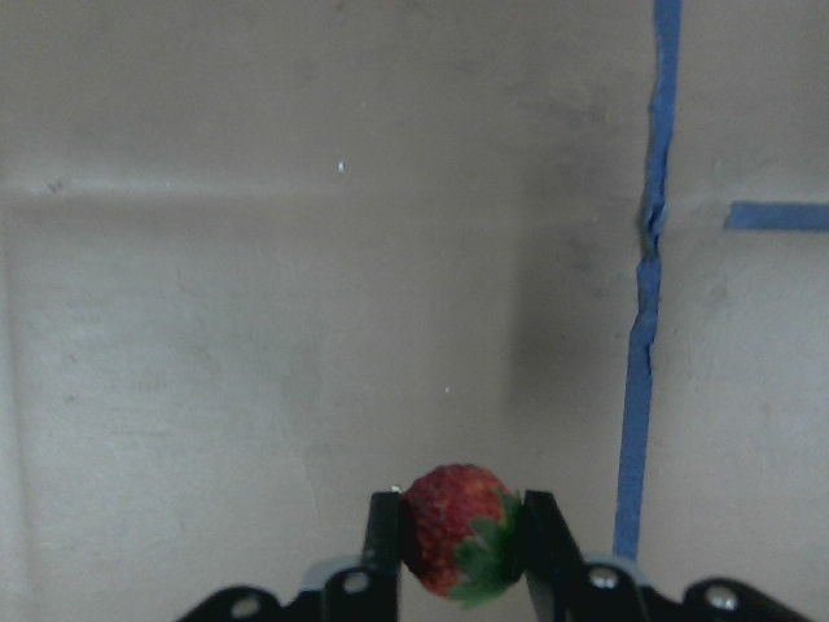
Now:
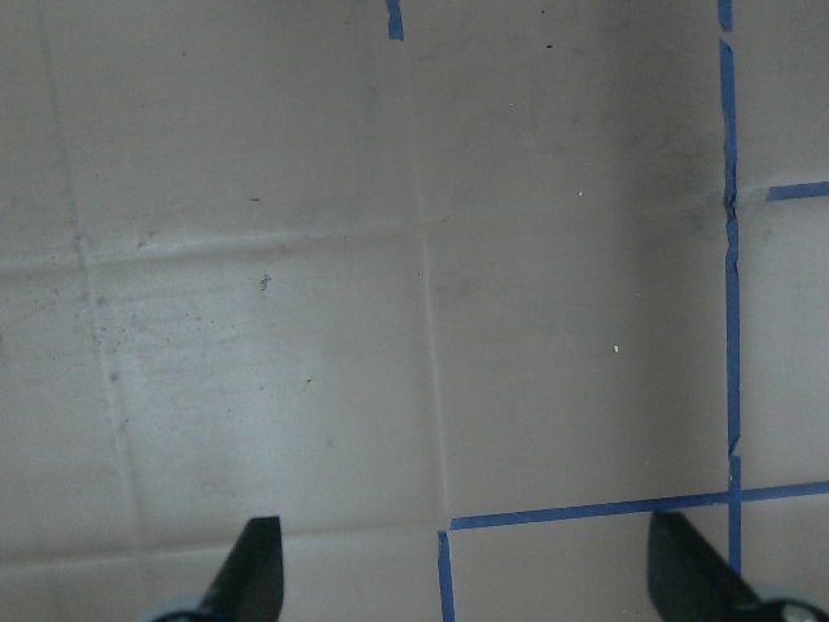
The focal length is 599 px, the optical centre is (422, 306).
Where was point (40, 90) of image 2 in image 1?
out of view
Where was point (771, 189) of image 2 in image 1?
[735, 207]
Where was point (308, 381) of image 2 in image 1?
out of view
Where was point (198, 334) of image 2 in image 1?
out of view
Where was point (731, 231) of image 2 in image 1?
[646, 282]
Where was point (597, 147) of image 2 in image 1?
[383, 70]
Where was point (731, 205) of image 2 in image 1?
[651, 228]
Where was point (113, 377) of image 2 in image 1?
out of view
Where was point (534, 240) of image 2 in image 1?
[235, 252]
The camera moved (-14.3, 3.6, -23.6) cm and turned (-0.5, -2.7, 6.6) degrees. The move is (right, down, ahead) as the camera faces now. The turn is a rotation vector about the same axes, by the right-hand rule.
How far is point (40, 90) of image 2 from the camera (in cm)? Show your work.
Same point in image 1: out of view, so can't triangulate
Depth by eye ≈ 42.9 cm
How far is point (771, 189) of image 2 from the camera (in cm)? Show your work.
Same point in image 1: (735, 207)
Lens distortion: small
Without the rotation = (735, 207) rotated by (0.5, 2.7, -6.6) degrees = (758, 161)
Disparity in y = 161 − 189 = -28 px
Pixels from centre = 161 − 306 = -145 px
Depth = (focal length × move down − pixels from centre × move ahead) ÷ disparity = (599 × 3.6 − (-145) × (-23.6)) ÷ (-28) = (2156.4 − 3422) ÷ (-28) = -1265.6 ÷ (-28) = 45.2 cm
